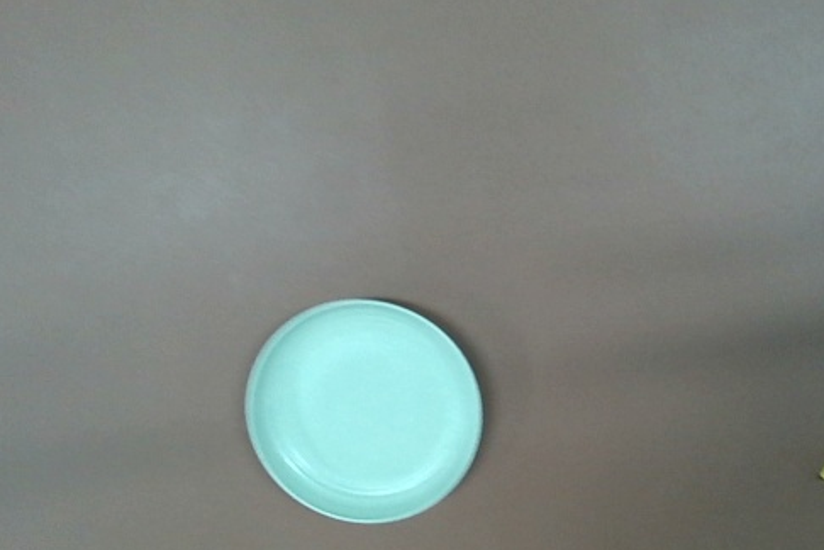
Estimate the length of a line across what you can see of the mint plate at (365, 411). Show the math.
Real size ~ 20.2 cm
Opposite edges: (244, 411), (482, 411)
Apparent size = 482 - 244 = 238 px
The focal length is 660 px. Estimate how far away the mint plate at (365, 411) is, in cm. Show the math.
Distance = focal length * real size / apparent size = 660 * 20.2 / 238 = 56.0 cm
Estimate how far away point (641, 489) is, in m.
0.598
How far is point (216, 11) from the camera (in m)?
0.516
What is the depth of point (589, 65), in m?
0.523
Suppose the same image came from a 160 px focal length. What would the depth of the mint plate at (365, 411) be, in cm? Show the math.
Distance = focal length * real size / apparent size = 160 * 20.2 / 238 = 13.6 cm
